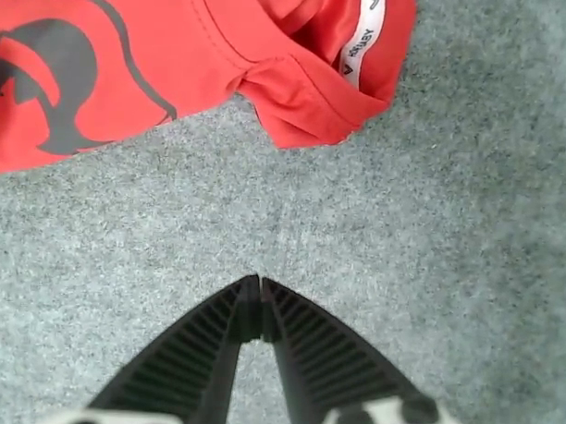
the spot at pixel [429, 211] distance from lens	21.8 centimeters
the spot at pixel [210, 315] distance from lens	11.2 centimeters
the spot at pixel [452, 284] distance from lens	22.7 centimeters
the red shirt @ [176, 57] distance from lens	15.6 centimeters
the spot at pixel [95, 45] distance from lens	16.4 centimeters
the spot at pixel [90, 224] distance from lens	22.7 centimeters
